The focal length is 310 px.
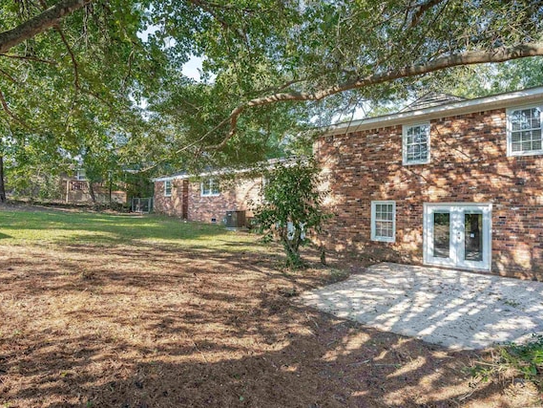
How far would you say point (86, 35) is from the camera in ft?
17.4

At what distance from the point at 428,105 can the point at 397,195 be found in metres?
2.88

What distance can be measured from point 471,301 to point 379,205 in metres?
4.67

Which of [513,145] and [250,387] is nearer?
[250,387]

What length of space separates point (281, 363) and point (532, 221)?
308 inches

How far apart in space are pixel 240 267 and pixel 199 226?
33.2ft

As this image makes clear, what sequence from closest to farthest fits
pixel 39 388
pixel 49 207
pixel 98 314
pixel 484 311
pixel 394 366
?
pixel 39 388 → pixel 394 366 → pixel 98 314 → pixel 484 311 → pixel 49 207

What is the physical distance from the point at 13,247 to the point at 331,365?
27.8 ft

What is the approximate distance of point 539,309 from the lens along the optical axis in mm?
5531

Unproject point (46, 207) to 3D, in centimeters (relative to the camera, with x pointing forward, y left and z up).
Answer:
(2228, 1605, -27)

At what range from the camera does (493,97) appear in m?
8.02

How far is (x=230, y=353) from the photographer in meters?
3.47

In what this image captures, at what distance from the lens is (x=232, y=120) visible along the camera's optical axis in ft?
22.6

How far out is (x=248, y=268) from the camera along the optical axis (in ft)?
25.3

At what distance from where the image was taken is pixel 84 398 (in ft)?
8.11

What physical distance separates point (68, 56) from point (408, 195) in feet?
29.7

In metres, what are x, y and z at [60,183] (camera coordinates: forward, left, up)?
(27.18, 18.33, 1.74)

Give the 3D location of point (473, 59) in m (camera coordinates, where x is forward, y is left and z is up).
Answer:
(3.88, -2.49, 1.77)

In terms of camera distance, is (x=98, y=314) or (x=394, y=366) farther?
(x=98, y=314)

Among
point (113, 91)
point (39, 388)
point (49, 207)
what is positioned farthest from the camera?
point (49, 207)

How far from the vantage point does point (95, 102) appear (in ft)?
22.1

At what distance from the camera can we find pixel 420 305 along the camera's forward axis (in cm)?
562

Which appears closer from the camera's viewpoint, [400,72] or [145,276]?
[400,72]
